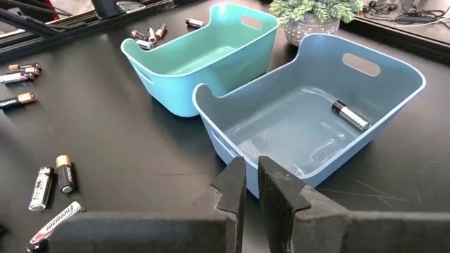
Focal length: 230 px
<question>From what the wrist cam shows, up or down to be dead-on the dark battery located at [65, 171]?
A. up B. down</question>
<answer>B.</answer>
<question>From what the wrist cam shows, up or down to be dead-on the silver battery located at [38, 204]?
A. down B. up</question>
<answer>A.</answer>
<question>From the wrist camera, does the dark battery located at [65, 171] show up left or right of the gripper?
A. right B. left</question>
<answer>B.</answer>
<question>Ignoring left-right and up-down, how far ahead of the fingers along the approach axis is the dark battery located at [65, 171]?
A. 12 centimetres B. 23 centimetres C. 42 centimetres D. 79 centimetres</question>
<answer>A.</answer>
<question>Must the jaws be moved left so they line up with the silver battery located at [38, 204]?
A. Yes B. No</question>
<answer>A.</answer>
<question>What's the remaining forward stroke to the silver battery located at [38, 204]?
A. 17 centimetres B. 9 centimetres</question>
<answer>B.</answer>
